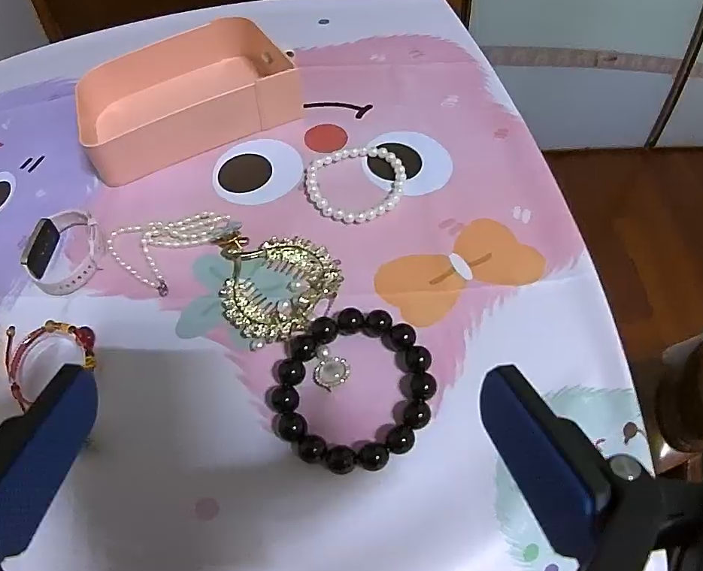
The camera is separated from pixel [672, 308] by 1004 mm.
The camera is separated from pixel [559, 207] by 307 mm.
The camera is separated from pixel [112, 303] by 269 mm.
